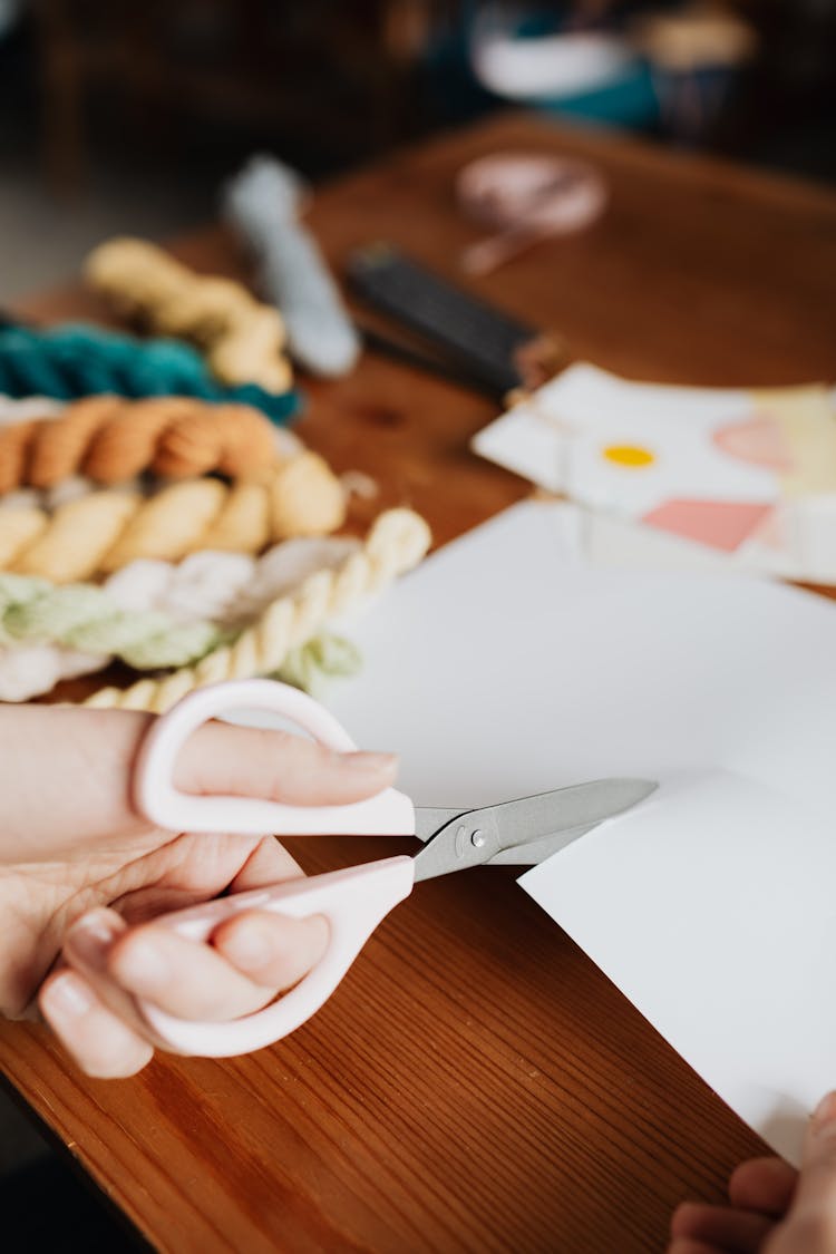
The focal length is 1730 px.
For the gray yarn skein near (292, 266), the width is 32 mm.
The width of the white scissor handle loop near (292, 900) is 37 mm.
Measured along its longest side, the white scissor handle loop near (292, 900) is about 87 mm.
